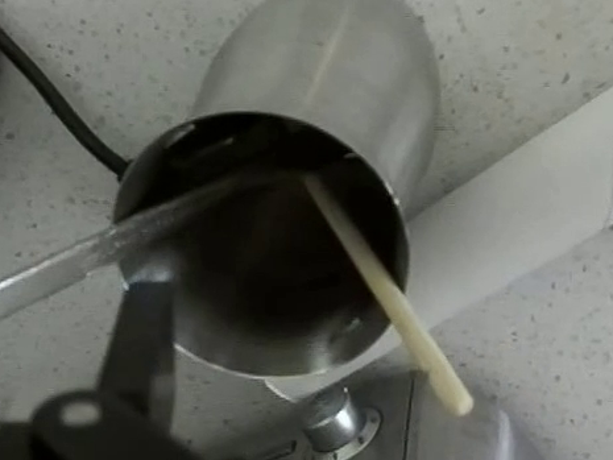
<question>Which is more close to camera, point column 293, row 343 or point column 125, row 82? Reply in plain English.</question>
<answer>Of point column 293, row 343 and point column 125, row 82, the lower depth value goes to point column 293, row 343.</answer>
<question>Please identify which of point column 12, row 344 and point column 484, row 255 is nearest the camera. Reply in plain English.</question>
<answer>Comparing point column 12, row 344 with point column 484, row 255, the nearer to the camera is point column 484, row 255.</answer>
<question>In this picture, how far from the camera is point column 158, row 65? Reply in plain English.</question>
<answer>The range from the camera to point column 158, row 65 is 407 millimetres.</answer>
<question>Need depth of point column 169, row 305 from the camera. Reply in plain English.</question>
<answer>The camera sees point column 169, row 305 at a depth of 148 millimetres.</answer>
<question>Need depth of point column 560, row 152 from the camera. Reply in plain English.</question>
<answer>Relative to the camera, point column 560, row 152 sits at a depth of 368 millimetres.</answer>
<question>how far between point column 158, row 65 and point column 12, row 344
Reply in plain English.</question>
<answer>The estimated distance from point column 12, row 344 to point column 158, row 65 is 177 millimetres.</answer>
